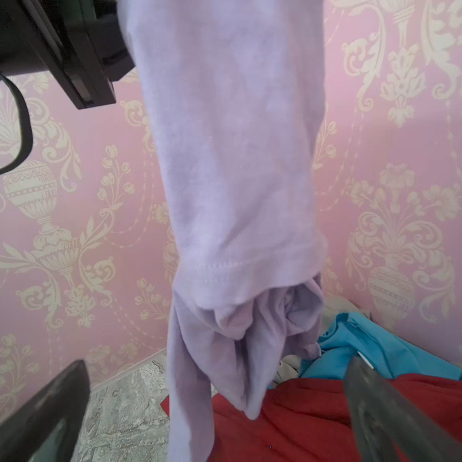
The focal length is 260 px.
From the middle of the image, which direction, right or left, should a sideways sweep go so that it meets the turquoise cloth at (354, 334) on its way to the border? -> Right.
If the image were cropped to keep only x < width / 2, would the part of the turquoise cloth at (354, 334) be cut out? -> Yes.
